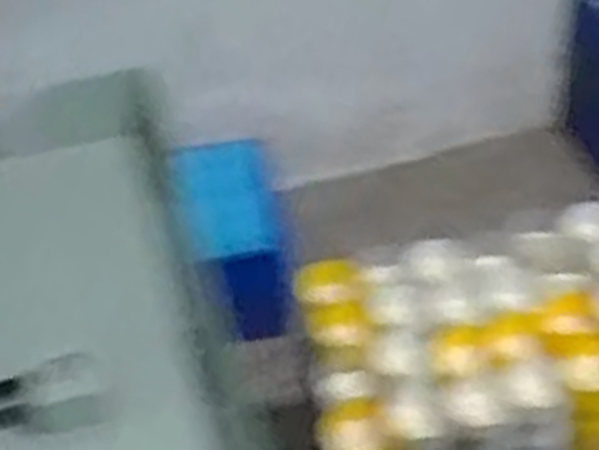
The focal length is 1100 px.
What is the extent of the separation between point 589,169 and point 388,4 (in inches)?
18.35

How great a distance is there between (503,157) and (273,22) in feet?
1.532

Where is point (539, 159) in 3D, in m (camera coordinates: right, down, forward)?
(0.427, -0.117, 1.928)

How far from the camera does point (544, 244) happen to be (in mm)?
1215

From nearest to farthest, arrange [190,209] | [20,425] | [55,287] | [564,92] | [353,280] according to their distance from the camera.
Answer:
[20,425] < [55,287] < [353,280] < [190,209] < [564,92]

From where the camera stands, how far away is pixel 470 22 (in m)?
1.953

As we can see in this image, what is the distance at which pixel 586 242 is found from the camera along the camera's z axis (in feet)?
3.953

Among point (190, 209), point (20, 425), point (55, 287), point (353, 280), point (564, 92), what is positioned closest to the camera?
point (20, 425)

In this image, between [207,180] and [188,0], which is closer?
[207,180]

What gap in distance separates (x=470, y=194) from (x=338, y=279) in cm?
75.1

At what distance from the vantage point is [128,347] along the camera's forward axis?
1030 mm

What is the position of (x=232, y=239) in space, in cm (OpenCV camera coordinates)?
(-9.6, 2.1, 158.4)

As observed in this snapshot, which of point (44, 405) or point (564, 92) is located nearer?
point (44, 405)

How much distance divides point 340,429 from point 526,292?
0.271 metres

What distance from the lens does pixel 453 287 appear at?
1.200m

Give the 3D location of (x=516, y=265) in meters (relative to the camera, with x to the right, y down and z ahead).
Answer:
(0.242, 0.045, 1.211)

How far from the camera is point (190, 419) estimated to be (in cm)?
103.1

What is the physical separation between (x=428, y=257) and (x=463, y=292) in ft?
0.193

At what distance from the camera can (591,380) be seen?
3.567 ft

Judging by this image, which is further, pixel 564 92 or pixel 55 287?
pixel 564 92

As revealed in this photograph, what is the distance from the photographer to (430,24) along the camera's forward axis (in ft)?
6.445

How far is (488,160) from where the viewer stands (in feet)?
6.290

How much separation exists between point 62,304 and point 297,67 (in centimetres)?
106.6
